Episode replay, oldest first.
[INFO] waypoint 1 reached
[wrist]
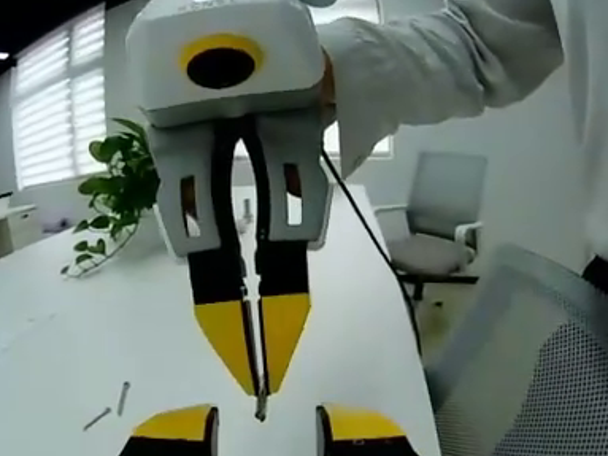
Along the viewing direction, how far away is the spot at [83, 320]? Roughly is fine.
It's about 43 centimetres away.
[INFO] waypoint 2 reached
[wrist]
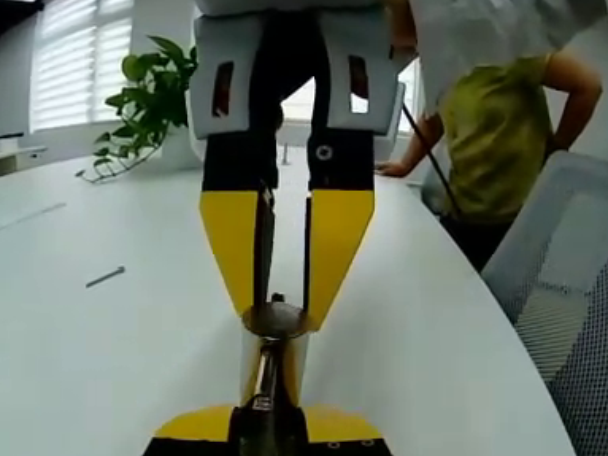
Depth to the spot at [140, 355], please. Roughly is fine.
Estimated at 15 centimetres.
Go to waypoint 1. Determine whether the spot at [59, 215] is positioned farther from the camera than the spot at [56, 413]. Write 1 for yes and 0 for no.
1
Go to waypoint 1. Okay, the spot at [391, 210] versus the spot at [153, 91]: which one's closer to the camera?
The spot at [153, 91] is nearer.
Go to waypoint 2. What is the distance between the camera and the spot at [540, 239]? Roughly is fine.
That's 26 centimetres.
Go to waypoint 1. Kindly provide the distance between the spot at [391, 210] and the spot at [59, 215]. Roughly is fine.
It's about 322 centimetres.
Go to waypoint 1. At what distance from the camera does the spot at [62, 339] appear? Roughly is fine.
The camera is 37 centimetres from the spot at [62, 339].
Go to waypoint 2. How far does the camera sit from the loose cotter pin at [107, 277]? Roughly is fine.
Estimated at 23 centimetres.
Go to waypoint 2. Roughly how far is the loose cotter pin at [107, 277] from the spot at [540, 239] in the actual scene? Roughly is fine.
Somewhere around 38 centimetres.
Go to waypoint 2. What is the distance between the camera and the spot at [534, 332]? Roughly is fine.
That's 22 centimetres.
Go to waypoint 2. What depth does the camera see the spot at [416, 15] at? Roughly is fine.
17 centimetres or so.
